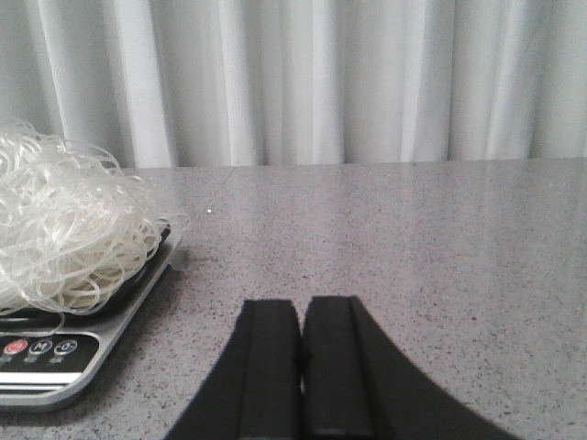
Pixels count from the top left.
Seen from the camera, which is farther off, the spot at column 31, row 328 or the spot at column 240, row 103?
the spot at column 240, row 103

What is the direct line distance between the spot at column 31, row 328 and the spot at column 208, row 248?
17.4 centimeters

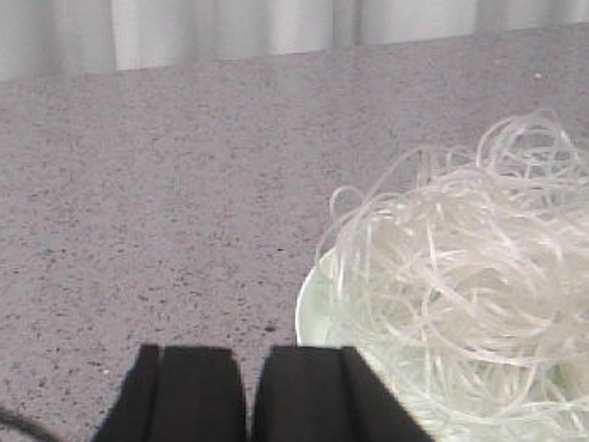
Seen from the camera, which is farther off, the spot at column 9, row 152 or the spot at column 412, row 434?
the spot at column 9, row 152

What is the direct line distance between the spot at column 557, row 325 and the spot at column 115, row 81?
44.1 centimeters

